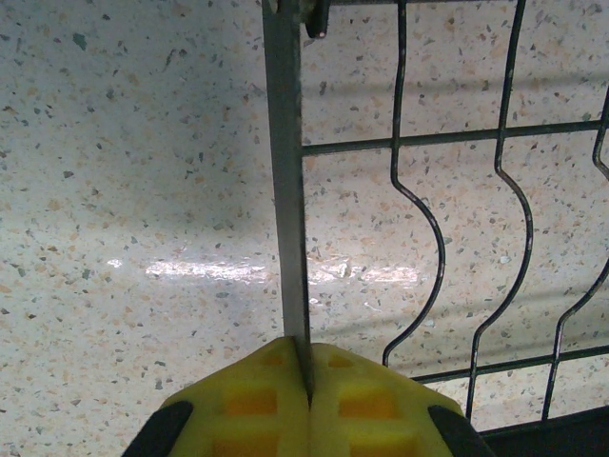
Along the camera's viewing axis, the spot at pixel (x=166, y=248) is 0.130 m out.
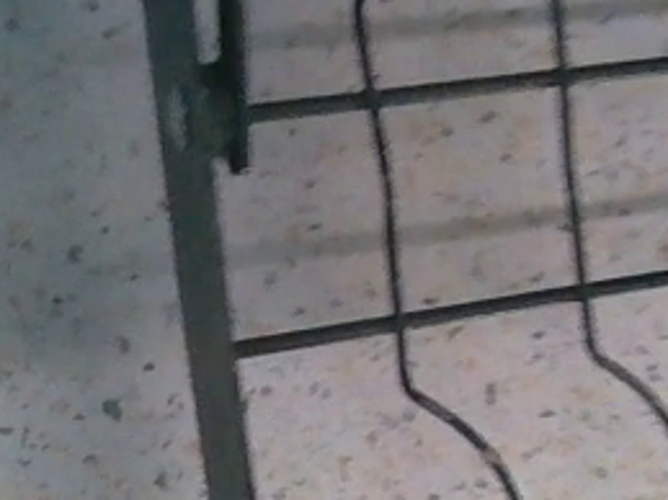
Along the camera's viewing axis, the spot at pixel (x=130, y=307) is 0.181 m out.
